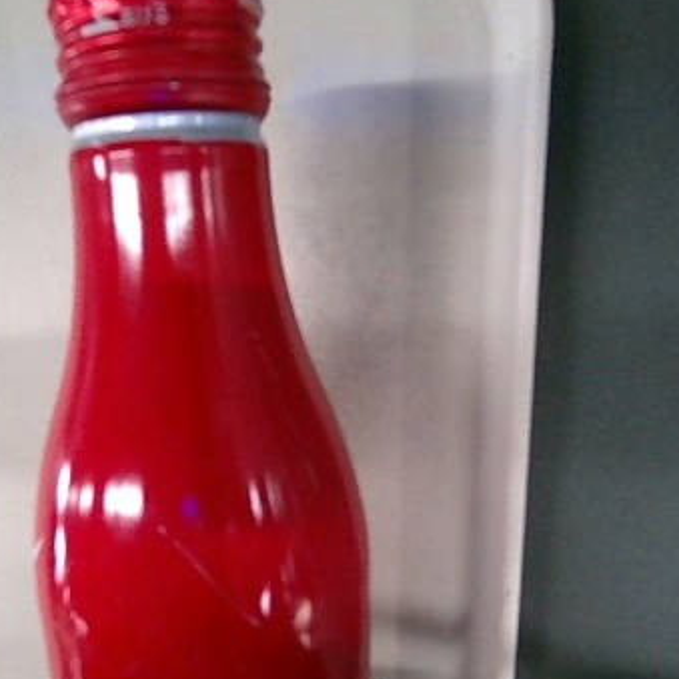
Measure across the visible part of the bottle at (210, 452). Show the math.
Actual span ~ 3.8 cm
Opposite edges: (47, 452), (345, 452)
Apparent span = 345 - 47 = 298 px
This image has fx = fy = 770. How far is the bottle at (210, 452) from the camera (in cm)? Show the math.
Distance from the camera = focal length * actual span / apparent span = 770 * 3.8 / 298 = 9.8 cm
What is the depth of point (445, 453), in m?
0.161
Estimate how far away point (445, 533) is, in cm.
16.4
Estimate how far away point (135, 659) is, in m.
0.094
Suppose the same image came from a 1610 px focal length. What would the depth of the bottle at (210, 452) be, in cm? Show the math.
Distance from the camera = focal length * actual span / apparent span = 1610 * 3.8 / 298 = 20.5 cm
